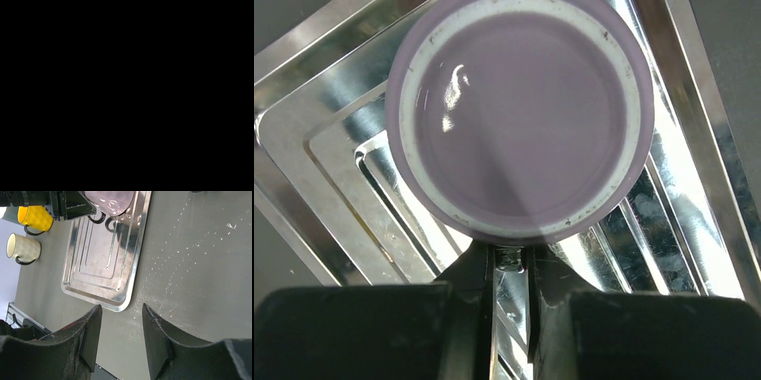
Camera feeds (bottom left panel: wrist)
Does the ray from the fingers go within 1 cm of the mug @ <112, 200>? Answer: No.
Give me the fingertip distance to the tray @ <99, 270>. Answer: 25.0 cm, roughly.
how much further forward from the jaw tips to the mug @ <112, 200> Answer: 26.0 cm along the approach axis.
